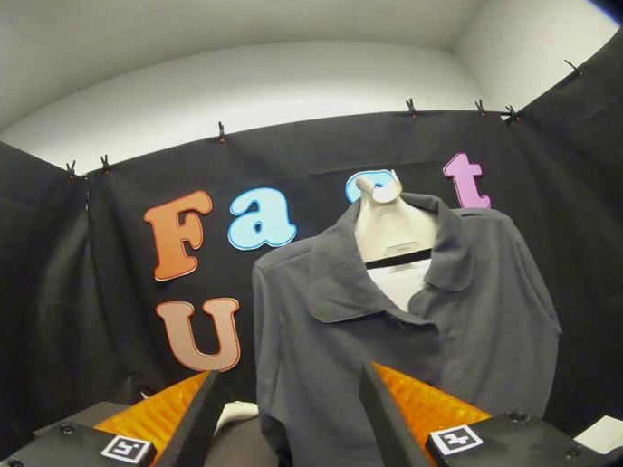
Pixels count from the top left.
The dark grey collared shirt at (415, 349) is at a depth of 331 millimeters.
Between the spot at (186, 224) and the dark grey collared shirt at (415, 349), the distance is 983 millimeters.
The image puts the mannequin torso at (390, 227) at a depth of 405 millimeters.
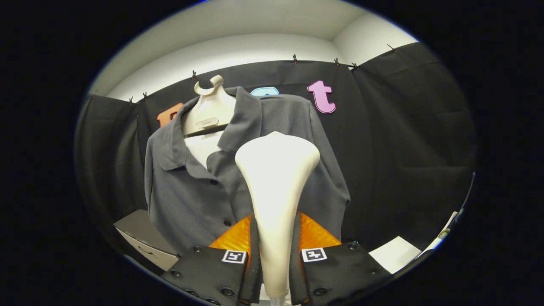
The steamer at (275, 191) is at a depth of 120 millimeters.
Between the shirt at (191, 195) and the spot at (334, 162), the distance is 287 millimeters.
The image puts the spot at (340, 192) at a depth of 229 millimeters.
